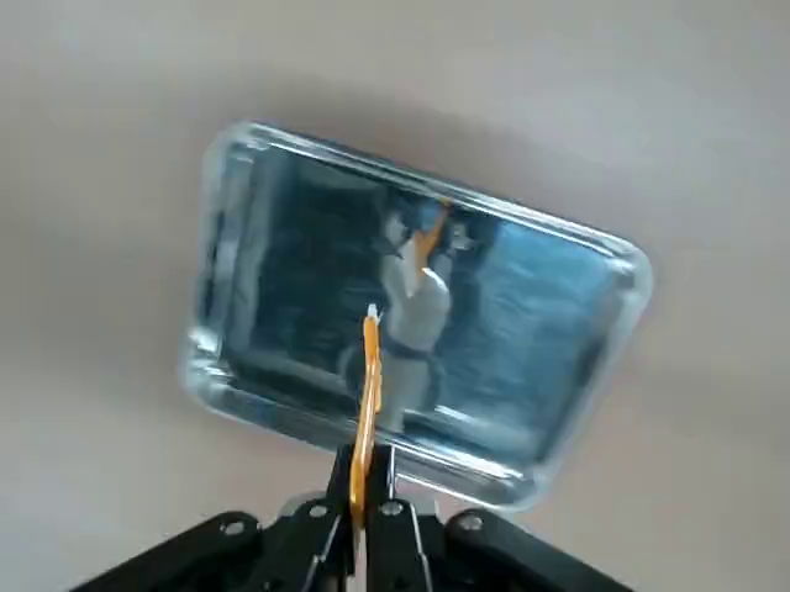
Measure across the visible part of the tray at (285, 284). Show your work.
Real size ≈ 28.3 cm
Opposite edges: (201, 258), (592, 384)
Apparent size = √((592 − 201)² + (384 − 258)²) = 411 px
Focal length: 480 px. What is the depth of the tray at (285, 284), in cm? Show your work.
Depth = focal length × real size ÷ apparent size = 480 × 28.3 ÷ 411 = 33.1 cm
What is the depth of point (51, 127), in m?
0.328
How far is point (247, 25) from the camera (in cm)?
28.6
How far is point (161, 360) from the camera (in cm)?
37.3
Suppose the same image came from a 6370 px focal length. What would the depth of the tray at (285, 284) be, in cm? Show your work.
Depth = focal length × real size ÷ apparent size = 6370 × 28.3 ÷ 411 = 438.6 cm
